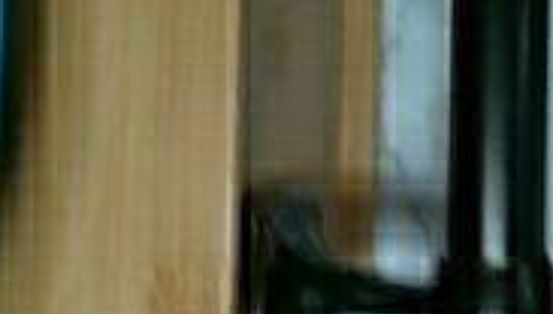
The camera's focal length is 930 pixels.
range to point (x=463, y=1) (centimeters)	19.6
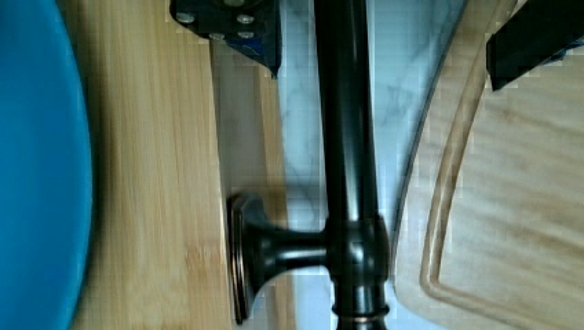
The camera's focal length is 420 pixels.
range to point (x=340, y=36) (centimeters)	17.5
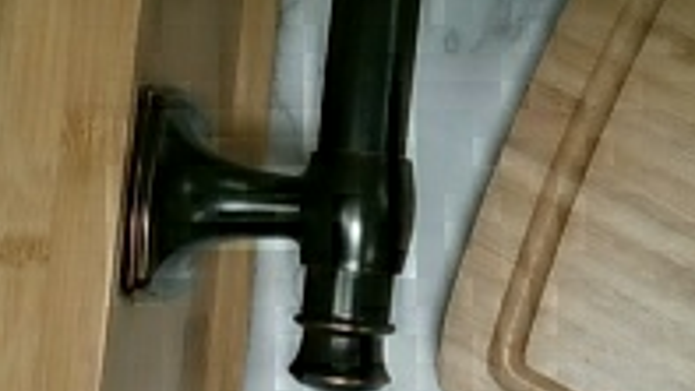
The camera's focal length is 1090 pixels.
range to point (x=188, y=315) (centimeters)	30.3
